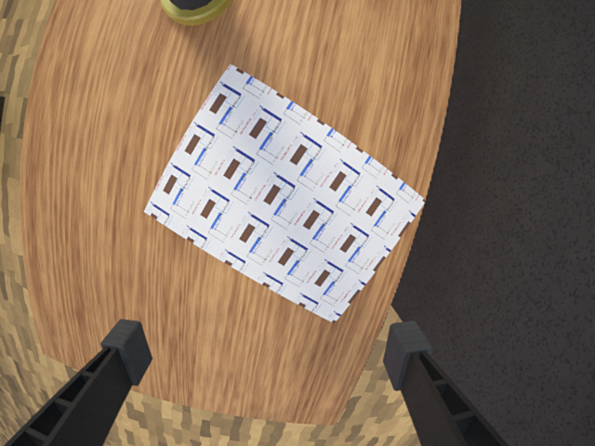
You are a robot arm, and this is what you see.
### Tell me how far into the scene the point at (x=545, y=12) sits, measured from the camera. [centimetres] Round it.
The camera is 40 cm from the point at (x=545, y=12).

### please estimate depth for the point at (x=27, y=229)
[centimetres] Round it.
About 33 cm.

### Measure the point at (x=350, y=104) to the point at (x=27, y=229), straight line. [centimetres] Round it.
Somewhere around 51 cm.

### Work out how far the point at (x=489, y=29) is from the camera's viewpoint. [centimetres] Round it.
63 cm.

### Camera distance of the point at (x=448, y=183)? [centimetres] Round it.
Estimated at 83 cm.

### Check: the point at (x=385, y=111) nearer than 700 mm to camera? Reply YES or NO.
YES

